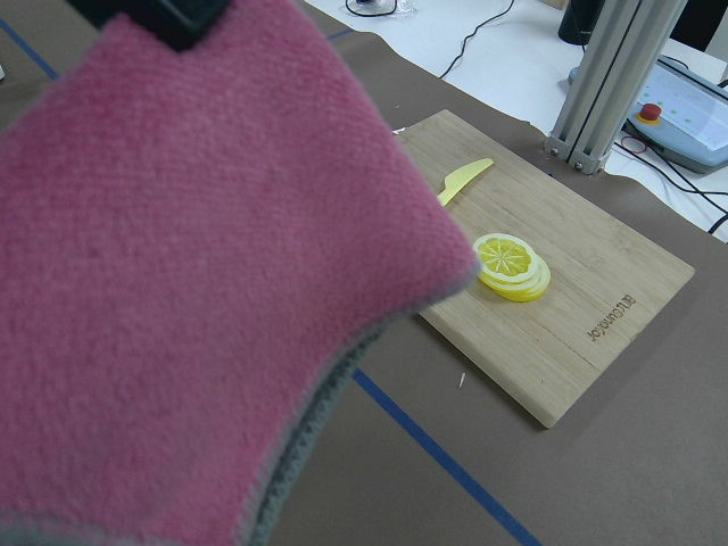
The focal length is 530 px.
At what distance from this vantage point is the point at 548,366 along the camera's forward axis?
0.418m

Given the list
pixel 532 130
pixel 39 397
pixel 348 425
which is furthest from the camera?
pixel 532 130

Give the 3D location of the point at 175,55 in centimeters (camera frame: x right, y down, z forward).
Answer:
(-3.9, -4.5, 10.9)

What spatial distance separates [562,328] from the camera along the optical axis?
44.3 centimetres

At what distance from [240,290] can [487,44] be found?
3.386ft

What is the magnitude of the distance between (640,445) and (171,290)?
400mm

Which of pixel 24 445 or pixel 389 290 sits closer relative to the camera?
pixel 24 445

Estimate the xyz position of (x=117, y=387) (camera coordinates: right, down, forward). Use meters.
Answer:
(-0.051, 0.024, 0.109)

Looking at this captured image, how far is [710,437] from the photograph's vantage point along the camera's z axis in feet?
1.333

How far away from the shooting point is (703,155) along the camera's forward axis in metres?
0.783

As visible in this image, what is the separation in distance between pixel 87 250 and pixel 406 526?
312mm

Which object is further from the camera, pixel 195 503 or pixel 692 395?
pixel 692 395

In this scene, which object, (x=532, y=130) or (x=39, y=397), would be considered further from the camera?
(x=532, y=130)

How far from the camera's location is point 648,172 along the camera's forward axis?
2.592 feet

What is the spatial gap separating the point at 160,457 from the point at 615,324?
0.422m

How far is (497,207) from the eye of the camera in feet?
1.755

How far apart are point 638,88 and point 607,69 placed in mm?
35

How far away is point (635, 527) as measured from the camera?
0.359 m

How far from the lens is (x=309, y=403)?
0.149 m

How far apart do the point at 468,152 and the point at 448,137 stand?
3.4 centimetres

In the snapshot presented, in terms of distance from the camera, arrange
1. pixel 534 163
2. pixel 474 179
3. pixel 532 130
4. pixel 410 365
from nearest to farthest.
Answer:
1. pixel 410 365
2. pixel 474 179
3. pixel 534 163
4. pixel 532 130

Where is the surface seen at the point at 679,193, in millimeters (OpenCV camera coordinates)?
(454, -112, 759)

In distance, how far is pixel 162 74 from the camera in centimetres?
10.7
